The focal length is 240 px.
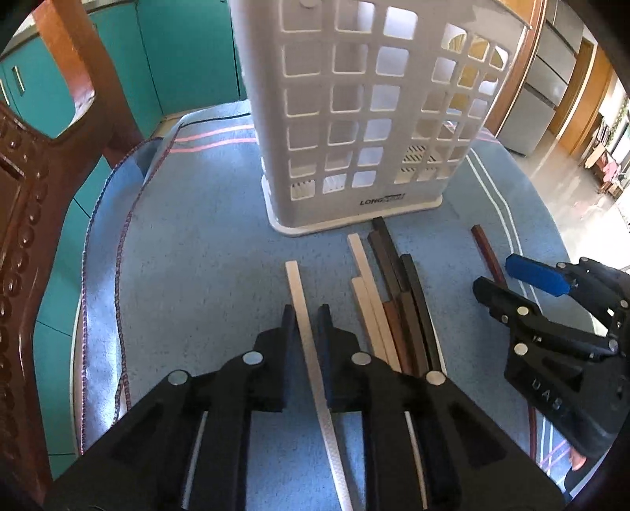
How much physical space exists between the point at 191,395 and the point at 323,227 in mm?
122

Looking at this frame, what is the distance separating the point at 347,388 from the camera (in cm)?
6.7

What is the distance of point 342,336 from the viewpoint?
93mm

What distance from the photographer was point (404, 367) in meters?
0.111

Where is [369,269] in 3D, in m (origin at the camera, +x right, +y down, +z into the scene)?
(0.039, 0.009, 0.143)

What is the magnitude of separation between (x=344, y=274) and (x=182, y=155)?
16.3cm

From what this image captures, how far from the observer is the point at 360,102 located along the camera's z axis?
8.4 centimetres

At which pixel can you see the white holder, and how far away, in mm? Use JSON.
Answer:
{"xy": [354, 118], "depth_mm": 89}

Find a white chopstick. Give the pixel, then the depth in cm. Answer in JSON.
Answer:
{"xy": [303, 315], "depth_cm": 12.9}

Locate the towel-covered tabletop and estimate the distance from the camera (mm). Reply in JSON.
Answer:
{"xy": [205, 244], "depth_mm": 145}

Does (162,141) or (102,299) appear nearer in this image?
(102,299)

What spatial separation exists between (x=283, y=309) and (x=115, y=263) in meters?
0.111

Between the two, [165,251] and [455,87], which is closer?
[455,87]

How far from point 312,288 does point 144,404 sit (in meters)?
0.105

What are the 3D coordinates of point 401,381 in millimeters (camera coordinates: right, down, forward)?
(32, 42, 68)

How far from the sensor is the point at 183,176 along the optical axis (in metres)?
0.166

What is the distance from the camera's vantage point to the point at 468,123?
9.8 cm

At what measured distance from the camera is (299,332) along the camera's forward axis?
125 mm

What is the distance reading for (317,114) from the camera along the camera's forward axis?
0.085 m
